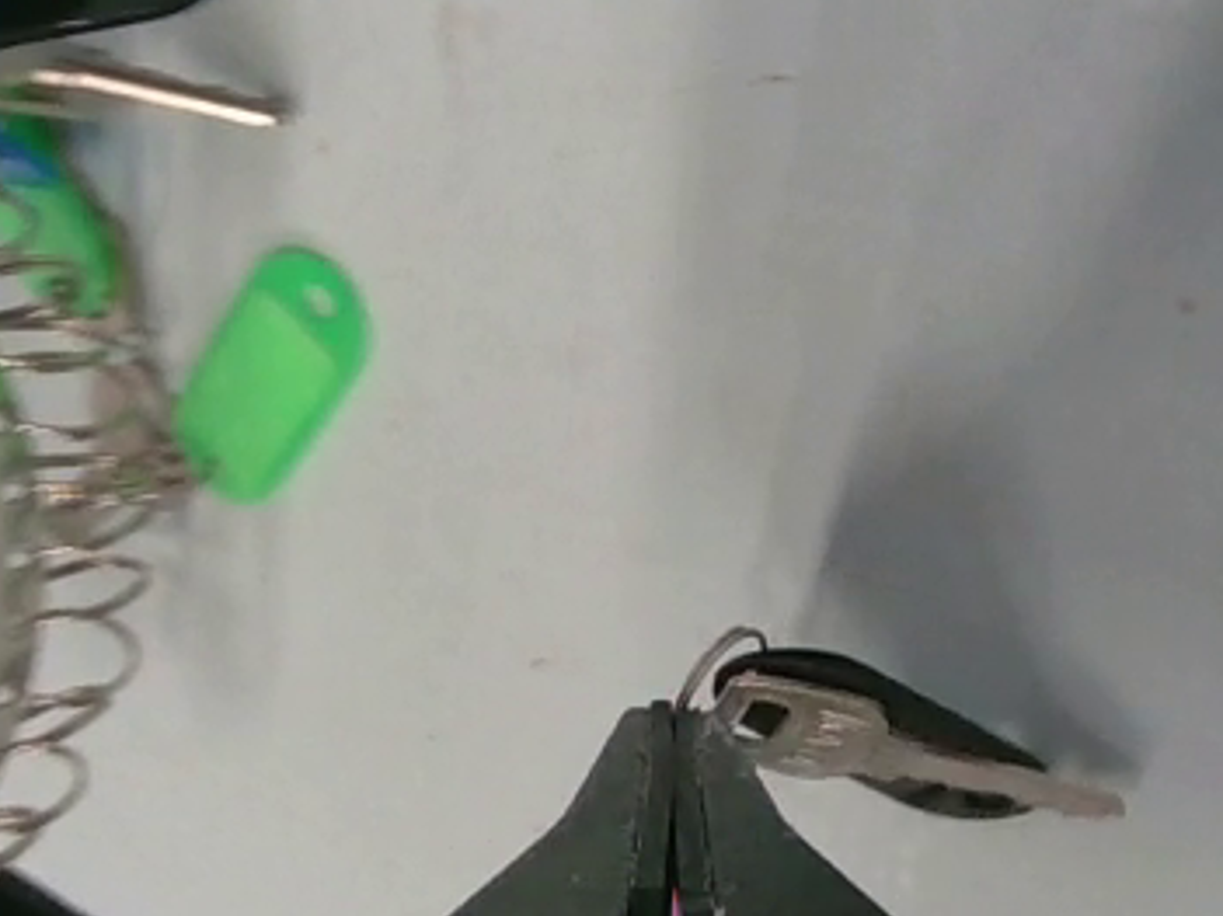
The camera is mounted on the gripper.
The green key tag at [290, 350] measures 0.9 inches across.
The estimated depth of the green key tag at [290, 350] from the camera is 8.1 inches.
